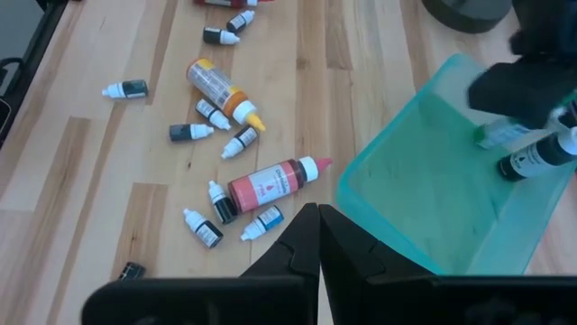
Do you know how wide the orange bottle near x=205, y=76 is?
1.2 in
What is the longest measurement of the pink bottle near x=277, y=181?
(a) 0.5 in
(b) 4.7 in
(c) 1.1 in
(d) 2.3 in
b
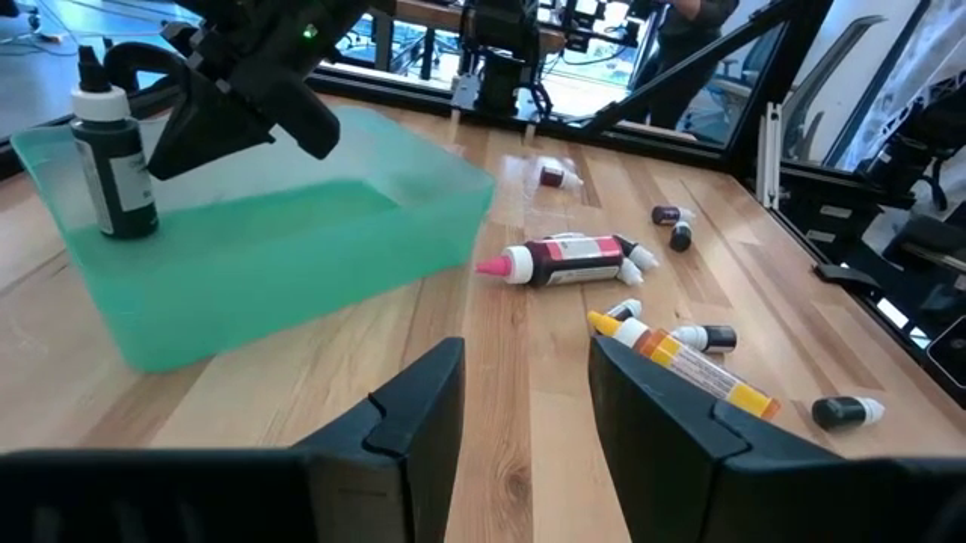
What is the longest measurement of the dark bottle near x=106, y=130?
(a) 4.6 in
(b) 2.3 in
a
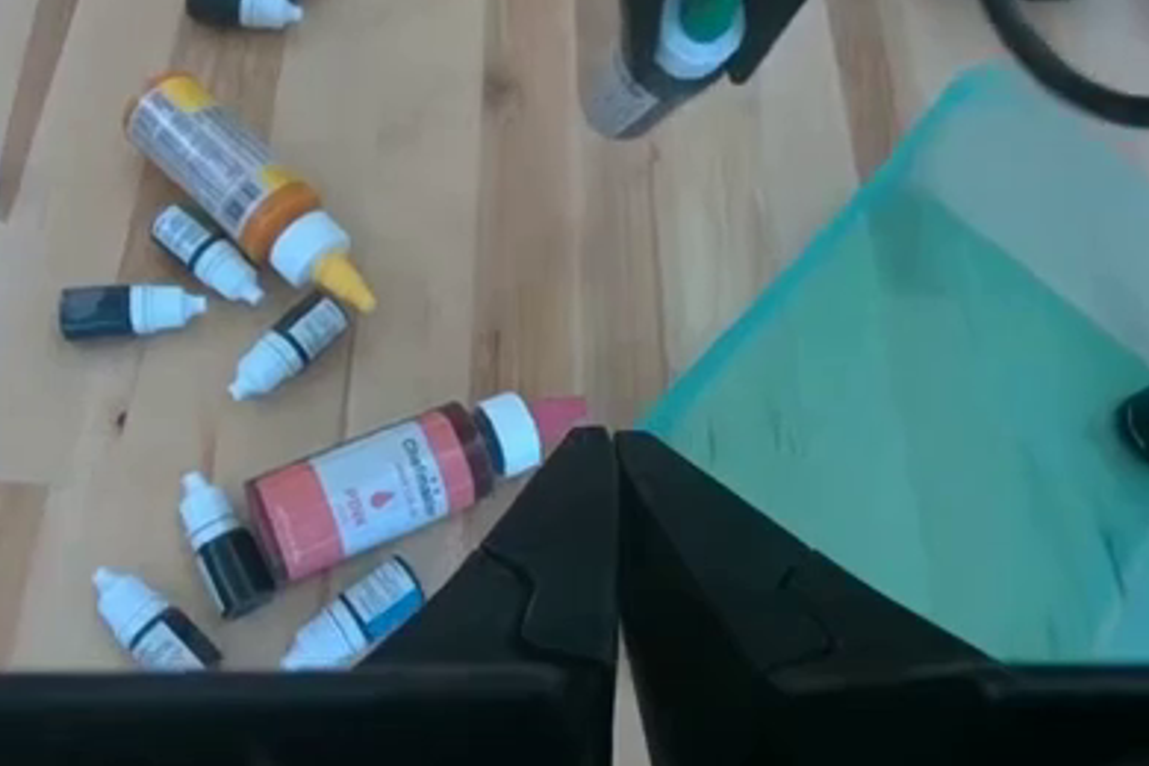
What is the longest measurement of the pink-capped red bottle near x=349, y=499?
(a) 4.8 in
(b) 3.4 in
a
